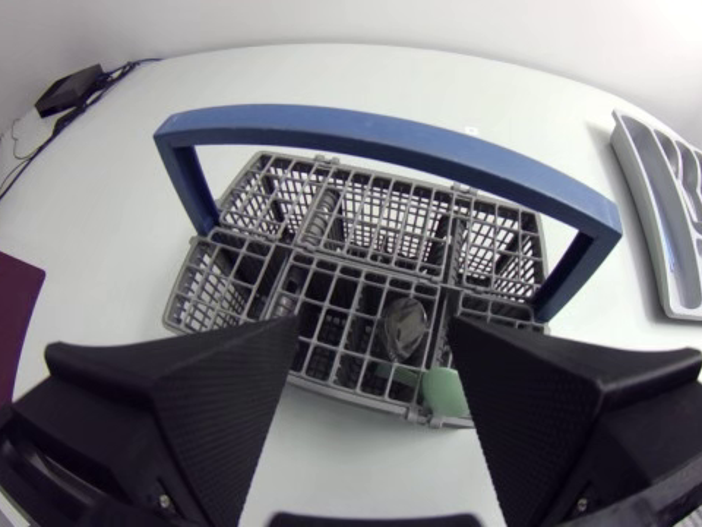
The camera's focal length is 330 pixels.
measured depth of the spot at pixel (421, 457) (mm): 236
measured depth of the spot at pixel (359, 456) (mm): 240
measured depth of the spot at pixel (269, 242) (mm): 195
